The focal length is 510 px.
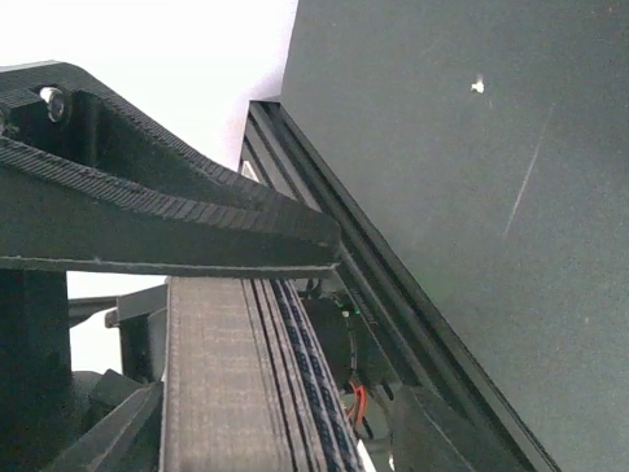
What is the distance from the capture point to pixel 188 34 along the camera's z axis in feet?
1.593

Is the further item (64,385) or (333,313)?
(333,313)

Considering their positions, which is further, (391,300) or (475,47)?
(391,300)

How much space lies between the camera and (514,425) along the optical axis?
0.770 ft

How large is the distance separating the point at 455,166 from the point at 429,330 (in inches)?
3.56

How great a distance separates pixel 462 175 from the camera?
260 millimetres

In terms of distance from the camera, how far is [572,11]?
201mm

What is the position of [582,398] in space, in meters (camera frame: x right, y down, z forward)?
(0.103, 0.062, 0.203)

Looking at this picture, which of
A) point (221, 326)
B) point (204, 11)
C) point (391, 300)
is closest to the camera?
point (221, 326)

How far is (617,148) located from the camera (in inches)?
7.35

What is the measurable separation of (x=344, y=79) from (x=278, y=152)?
128 mm

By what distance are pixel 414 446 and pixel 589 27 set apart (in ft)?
0.585

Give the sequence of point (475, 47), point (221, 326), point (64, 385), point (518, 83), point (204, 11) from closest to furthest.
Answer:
point (221, 326) → point (64, 385) → point (518, 83) → point (475, 47) → point (204, 11)

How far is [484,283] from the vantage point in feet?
0.814

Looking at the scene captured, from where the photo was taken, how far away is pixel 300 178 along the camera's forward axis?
0.432 meters

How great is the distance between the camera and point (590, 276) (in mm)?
198

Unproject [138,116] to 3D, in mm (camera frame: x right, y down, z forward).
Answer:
(-39, -27, 110)

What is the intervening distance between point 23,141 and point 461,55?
0.221m

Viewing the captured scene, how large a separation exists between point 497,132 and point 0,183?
0.216 m

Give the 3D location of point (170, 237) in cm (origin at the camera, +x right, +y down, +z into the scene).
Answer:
(-2.3, 0.0, 7.9)

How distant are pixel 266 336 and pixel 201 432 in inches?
1.00

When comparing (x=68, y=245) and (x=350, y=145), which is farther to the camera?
(x=350, y=145)

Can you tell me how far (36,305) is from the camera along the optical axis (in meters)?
0.123
